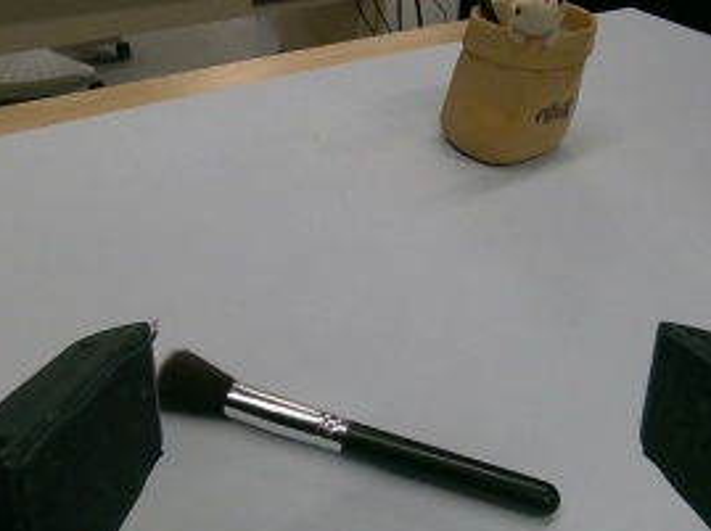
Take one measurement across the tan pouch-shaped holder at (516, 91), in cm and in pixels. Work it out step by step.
Physical span ≈ 7.4 cm
Edge pixels: (457, 64), (577, 97)
Span in the image = √((577 − 457)² + (97 − 64)²) = 124 px
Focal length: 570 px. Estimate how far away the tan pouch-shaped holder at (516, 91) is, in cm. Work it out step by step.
Distance from the camera = focal length × physical span / span in the image = 570 × 7.4 / 124 = 34.0 cm
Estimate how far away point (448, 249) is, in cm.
29.4
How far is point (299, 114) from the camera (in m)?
0.402
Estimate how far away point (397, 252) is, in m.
0.290
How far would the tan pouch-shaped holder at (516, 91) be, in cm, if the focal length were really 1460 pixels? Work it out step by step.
Distance from the camera = focal length × physical span / span in the image = 1460 × 7.4 / 124 = 87.1 cm
